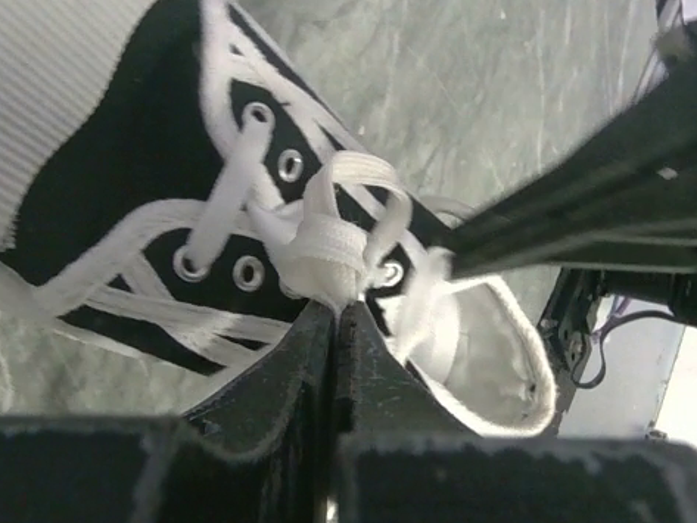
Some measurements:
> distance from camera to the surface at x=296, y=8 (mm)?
Roughly 220 mm
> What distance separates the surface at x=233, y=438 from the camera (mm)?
Roughly 74 mm
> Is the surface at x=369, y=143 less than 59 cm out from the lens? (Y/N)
Y
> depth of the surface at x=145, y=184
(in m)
Roughly 0.140 m
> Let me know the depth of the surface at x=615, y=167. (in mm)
Roughly 141 mm
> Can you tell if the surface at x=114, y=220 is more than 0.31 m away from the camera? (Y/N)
N
